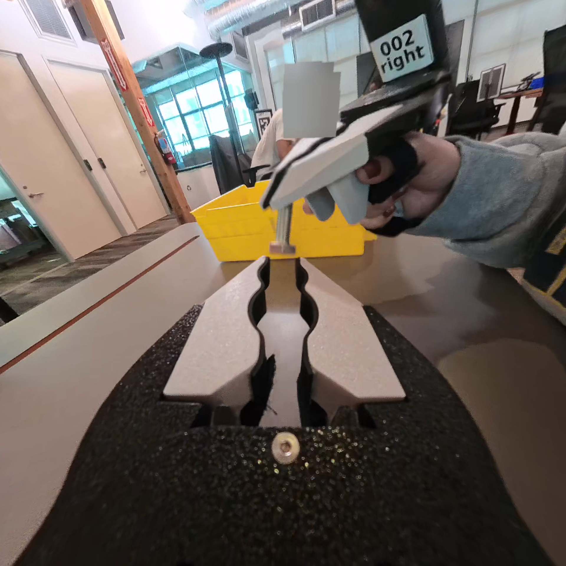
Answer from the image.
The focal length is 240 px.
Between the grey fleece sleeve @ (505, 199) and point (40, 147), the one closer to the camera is the grey fleece sleeve @ (505, 199).
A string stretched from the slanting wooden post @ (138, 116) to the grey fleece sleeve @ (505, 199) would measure 4.0 metres.
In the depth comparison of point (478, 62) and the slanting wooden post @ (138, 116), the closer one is the slanting wooden post @ (138, 116).
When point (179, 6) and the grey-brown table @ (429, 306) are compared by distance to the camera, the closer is the grey-brown table @ (429, 306).
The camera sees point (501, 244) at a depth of 0.2 metres.
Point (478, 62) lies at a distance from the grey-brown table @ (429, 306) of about 6.9 metres.
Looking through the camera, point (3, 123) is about 2.8 metres away.
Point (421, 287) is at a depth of 0.3 metres.
